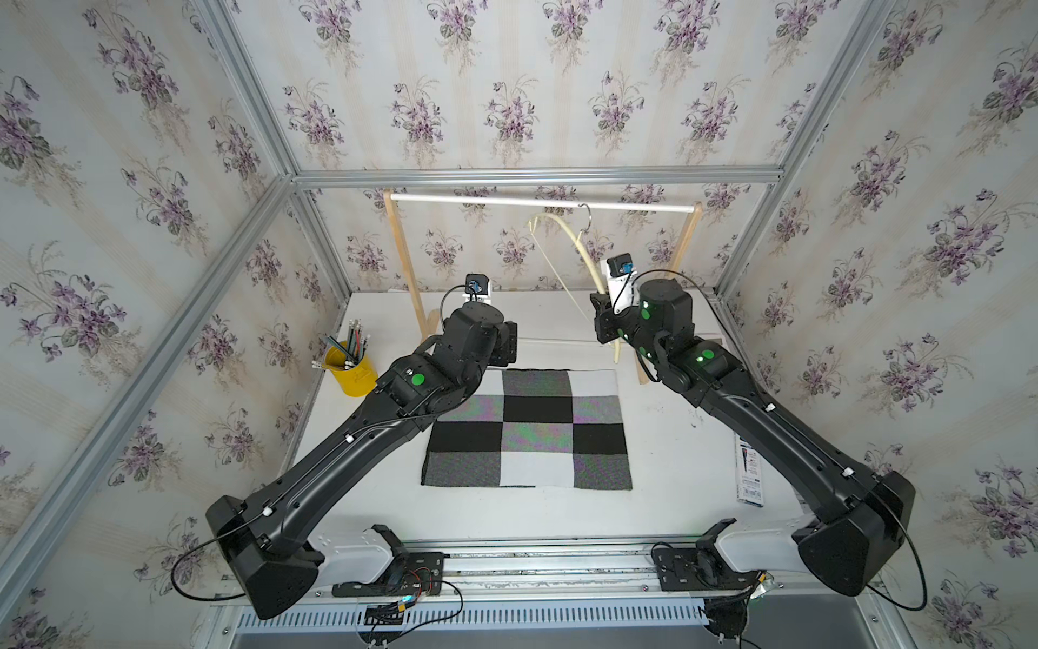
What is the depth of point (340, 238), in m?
1.129
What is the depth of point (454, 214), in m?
1.080
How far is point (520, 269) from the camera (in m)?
1.220
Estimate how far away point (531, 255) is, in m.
1.177
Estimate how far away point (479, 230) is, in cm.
111.9
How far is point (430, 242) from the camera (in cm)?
115.2
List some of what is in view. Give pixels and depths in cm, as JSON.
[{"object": "coloured pencils bunch", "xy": [353, 355], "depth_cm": 96.2}]
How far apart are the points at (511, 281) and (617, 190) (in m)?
0.411
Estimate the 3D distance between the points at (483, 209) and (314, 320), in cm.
56.7
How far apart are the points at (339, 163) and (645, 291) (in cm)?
82.2
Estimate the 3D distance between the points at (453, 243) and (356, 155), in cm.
32.9
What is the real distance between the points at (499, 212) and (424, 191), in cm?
20.3
